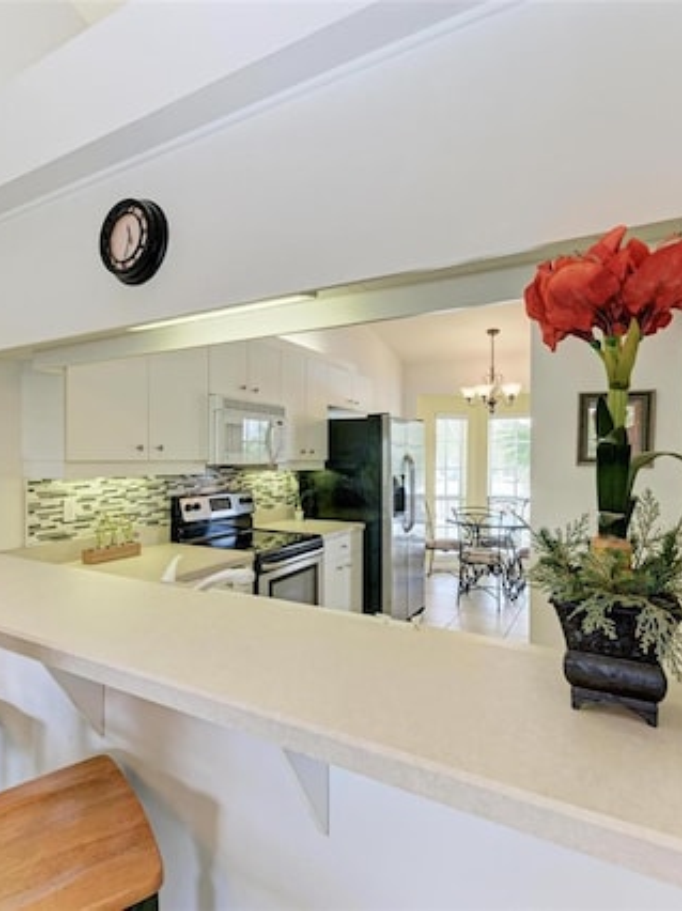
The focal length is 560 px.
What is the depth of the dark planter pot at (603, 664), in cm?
74.5
